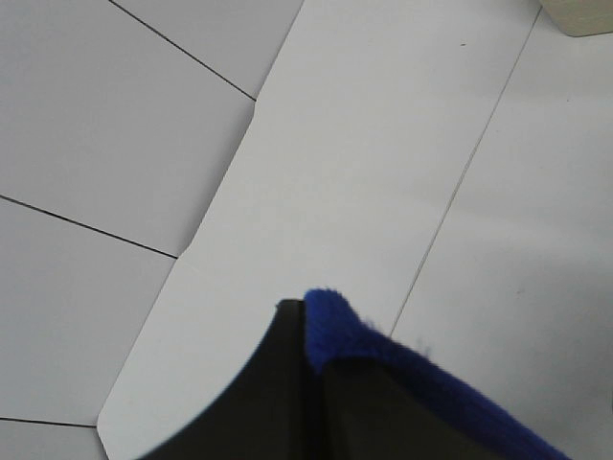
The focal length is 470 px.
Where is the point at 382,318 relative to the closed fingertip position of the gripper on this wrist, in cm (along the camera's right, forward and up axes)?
(10.2, 50.1, -11.2)

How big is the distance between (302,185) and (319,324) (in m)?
0.752

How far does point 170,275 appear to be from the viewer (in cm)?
107.0

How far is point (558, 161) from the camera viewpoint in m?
0.534

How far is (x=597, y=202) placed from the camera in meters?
0.489

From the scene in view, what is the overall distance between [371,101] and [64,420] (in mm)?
939

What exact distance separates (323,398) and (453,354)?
500mm

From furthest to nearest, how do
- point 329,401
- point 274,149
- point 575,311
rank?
point 274,149
point 575,311
point 329,401

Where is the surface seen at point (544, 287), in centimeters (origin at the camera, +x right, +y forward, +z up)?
(24.9, 49.5, -8.2)

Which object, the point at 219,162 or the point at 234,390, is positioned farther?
the point at 219,162

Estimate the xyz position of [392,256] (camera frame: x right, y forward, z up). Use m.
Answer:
(0.120, 0.648, -0.065)

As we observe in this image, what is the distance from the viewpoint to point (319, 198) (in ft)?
2.631

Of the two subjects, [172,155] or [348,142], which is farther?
[172,155]

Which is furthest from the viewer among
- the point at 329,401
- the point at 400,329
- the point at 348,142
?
the point at 348,142

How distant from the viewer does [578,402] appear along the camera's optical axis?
0.437 metres

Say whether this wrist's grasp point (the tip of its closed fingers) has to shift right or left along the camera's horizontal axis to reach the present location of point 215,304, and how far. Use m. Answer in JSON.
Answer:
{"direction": "left", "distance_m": 0.172}

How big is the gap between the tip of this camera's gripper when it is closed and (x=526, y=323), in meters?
0.448

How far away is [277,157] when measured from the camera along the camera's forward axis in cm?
94.1

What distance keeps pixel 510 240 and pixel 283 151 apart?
0.501 m

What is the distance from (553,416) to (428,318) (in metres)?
0.164

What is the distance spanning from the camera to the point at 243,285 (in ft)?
2.837

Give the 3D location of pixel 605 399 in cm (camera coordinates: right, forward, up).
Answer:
(26.7, 42.3, -16.9)

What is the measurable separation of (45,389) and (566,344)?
3.266 ft

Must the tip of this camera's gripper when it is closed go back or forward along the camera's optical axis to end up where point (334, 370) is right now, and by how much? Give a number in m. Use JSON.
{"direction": "back", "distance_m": 0.037}

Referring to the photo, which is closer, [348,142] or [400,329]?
[400,329]

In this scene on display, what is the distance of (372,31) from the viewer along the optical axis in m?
0.870

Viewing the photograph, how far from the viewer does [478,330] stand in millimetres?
527
